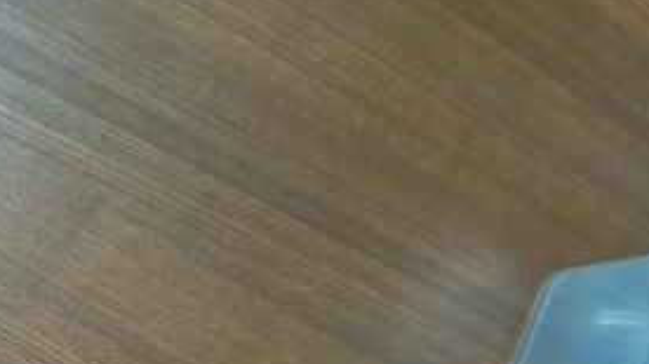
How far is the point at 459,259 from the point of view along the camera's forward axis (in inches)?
15.41

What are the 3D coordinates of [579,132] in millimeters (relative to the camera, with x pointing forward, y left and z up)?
(422, -141, 27)

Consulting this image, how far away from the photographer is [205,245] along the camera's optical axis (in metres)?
0.354

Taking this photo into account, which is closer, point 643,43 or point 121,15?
point 121,15

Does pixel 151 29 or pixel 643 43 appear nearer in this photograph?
pixel 151 29

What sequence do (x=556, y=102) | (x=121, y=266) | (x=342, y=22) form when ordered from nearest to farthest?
(x=121, y=266) < (x=342, y=22) < (x=556, y=102)

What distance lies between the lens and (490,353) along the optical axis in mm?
391

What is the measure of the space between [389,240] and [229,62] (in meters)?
0.117

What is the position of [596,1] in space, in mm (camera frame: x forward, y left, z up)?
(436, -156, 104)

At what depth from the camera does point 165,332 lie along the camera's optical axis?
344mm

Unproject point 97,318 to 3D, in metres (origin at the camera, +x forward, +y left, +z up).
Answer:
(0.336, 0.100, -0.060)

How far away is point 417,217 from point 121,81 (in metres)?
0.159

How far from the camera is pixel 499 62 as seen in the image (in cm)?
41.2

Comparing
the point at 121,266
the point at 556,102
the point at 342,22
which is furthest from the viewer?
the point at 556,102

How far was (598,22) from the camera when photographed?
435mm

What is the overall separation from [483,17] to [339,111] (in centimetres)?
10.0

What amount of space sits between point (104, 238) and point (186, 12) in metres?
0.113

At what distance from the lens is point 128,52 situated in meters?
0.354

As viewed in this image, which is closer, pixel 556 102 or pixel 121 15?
pixel 121 15

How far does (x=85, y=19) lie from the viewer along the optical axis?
35.0 centimetres

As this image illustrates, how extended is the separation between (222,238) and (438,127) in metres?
0.126

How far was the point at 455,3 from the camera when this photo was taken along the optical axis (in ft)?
1.340

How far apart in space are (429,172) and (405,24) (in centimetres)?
7.8
